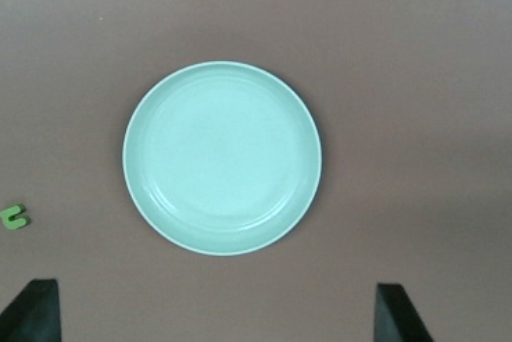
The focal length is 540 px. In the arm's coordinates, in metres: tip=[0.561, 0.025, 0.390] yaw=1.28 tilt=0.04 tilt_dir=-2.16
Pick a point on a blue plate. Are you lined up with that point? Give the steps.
Blue plate: pixel (221, 139)
Spot straight below the gripper: (258, 118)
Offset right in the picture ≈ -0.038 m
Offset up in the picture ≈ -0.022 m
Picture right, in the arm's axes = (cos(yaw), sin(yaw)) = (cos(1.28), sin(1.28)) = (0.287, 0.958)
Picture up, in the arm's axes = (-sin(yaw), cos(yaw)) = (-0.958, 0.287)
Move = offset right × picture right + offset up × picture up = -0.038 × (0.287, 0.958) + (-0.022) × (-0.958, 0.287) = (0.010, -0.043) m
Goal = tip + move = (0.561, 0.025) + (0.010, -0.043) = (0.571, -0.018) m
Distance to move = √(0.010² + (-0.043)²) = 0.044 m
Lined up (within 0.02 m)? 0.044 ≥ 0.02, so no
